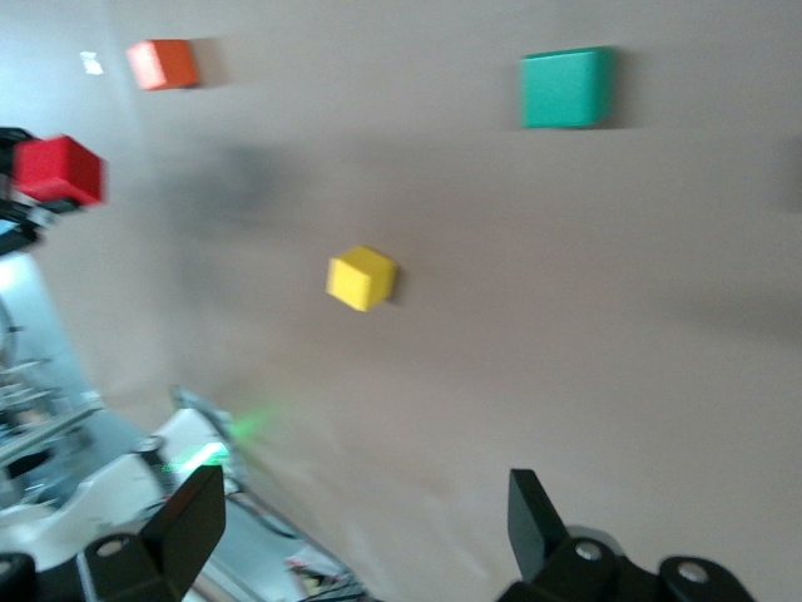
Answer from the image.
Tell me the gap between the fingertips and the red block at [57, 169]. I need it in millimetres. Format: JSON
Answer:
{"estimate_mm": 448}
